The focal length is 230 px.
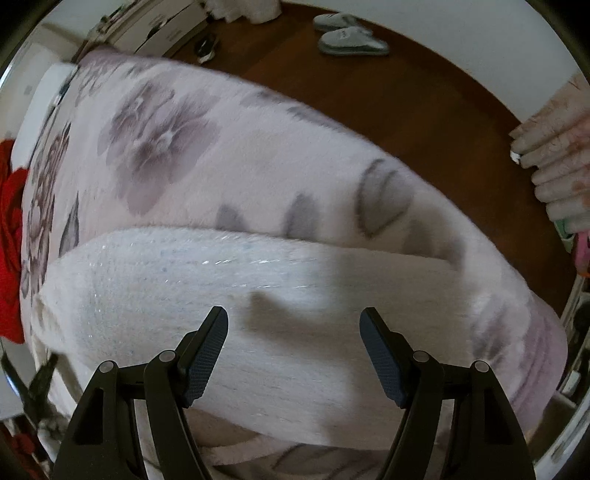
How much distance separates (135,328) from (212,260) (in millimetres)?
115

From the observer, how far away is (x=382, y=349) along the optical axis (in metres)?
0.087

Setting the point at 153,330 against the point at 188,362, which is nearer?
the point at 188,362

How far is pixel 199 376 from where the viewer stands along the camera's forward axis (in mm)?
79

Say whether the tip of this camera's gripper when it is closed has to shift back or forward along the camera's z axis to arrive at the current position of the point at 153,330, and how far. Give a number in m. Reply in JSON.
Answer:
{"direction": "forward", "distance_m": 0.037}

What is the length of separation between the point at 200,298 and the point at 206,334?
73 millimetres

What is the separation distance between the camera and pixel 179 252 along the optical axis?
165 millimetres

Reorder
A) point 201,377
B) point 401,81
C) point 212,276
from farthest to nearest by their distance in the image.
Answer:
1. point 401,81
2. point 212,276
3. point 201,377

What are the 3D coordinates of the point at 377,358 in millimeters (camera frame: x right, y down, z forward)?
(39, 50, 92)

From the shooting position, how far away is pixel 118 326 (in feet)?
0.562

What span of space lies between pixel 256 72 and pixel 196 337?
0.747 metres

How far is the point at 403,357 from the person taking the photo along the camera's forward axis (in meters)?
0.076

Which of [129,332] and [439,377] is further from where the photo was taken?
[129,332]

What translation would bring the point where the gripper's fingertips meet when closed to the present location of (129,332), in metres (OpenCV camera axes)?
(-0.163, 0.044, 0.041)

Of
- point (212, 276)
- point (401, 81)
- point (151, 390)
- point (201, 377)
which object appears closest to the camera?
point (151, 390)

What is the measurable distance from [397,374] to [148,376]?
0.305 feet

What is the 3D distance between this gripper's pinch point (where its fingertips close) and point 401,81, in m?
0.675

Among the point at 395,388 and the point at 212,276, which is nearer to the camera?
the point at 395,388

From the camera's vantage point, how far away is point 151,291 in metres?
0.170

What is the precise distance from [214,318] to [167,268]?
0.087 metres

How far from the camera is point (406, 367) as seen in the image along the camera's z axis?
0.232ft

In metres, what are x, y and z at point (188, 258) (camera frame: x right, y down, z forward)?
(-0.082, 0.006, 0.164)

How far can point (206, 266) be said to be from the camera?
161mm

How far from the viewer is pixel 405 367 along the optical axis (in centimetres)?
7.0

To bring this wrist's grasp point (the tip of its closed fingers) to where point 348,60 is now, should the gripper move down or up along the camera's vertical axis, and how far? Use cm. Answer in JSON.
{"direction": "up", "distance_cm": 59.9}

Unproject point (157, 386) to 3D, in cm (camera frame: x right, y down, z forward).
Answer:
(-4.6, 4.6, 5.6)

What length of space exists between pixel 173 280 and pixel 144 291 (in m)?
0.039
